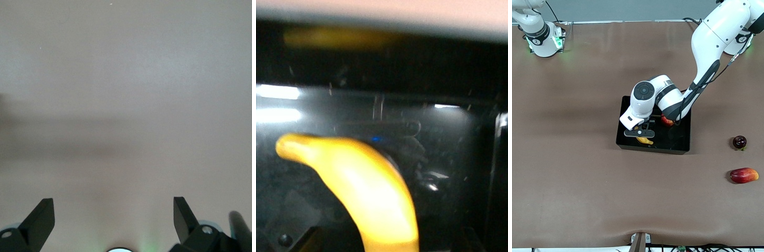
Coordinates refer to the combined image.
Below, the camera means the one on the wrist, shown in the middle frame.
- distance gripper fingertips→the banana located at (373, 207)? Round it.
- 0.05 meters
